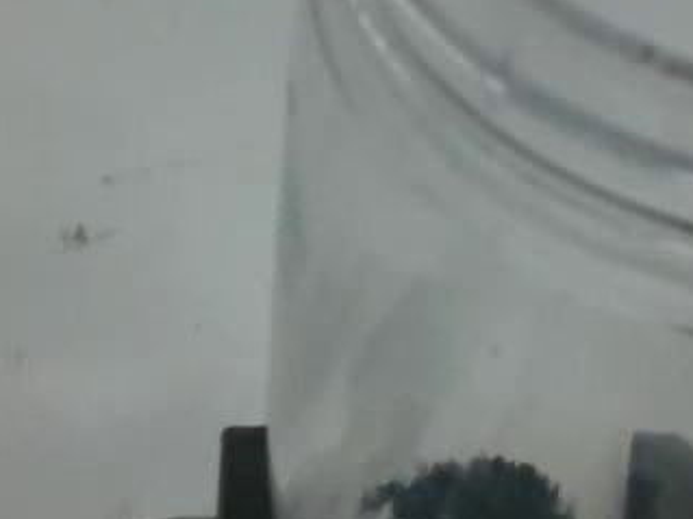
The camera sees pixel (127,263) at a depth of 32.8 centimetres.
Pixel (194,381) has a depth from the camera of 31.3 centimetres.
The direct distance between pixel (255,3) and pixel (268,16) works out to 0.6 centimetres.
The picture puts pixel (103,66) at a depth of 36.1 centimetres.
